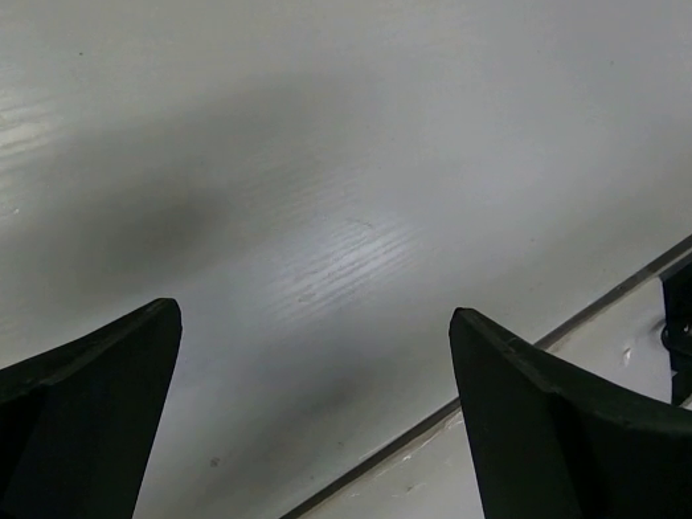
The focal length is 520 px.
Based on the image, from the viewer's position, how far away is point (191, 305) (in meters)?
0.21

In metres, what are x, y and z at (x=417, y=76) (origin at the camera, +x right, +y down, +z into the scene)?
(0.033, -0.085, 0.242)

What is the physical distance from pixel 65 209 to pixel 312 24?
0.399 feet

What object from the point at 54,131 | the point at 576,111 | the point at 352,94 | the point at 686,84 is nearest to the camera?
the point at 54,131

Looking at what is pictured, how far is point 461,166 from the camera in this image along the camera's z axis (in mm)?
261

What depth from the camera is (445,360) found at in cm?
27.6

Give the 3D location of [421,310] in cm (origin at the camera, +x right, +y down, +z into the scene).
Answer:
(3.8, 2.6, 26.3)

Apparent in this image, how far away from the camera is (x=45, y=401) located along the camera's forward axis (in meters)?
0.08

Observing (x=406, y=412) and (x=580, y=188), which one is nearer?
(x=406, y=412)

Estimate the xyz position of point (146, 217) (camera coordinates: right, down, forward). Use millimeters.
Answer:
(-75, -16, 194)

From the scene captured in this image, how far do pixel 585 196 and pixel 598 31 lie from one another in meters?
0.09

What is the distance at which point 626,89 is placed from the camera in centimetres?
31.3

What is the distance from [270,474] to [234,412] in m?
0.04

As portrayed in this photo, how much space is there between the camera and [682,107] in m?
0.34

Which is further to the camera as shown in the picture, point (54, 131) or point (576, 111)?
point (576, 111)

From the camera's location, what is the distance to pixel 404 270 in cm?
25.4

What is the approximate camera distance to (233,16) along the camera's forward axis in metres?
0.20

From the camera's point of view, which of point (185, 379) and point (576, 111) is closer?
point (185, 379)

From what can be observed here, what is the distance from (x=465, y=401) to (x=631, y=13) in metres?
0.28

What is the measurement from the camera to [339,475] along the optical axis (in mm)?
254

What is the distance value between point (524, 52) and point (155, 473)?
0.27 meters

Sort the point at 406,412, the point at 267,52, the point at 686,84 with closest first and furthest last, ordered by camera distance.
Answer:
the point at 267,52, the point at 406,412, the point at 686,84

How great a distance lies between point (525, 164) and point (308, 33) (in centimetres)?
13.9
